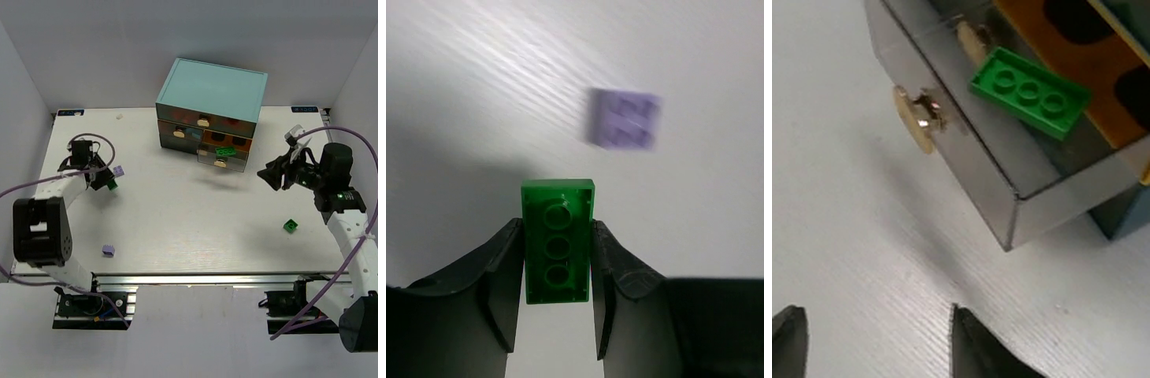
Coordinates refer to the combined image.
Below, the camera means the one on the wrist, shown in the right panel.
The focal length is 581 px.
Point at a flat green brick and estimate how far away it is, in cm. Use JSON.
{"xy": [1029, 92], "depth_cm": 33.7}
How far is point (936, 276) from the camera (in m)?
0.40
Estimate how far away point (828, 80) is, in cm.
47.0
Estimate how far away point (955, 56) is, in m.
0.43
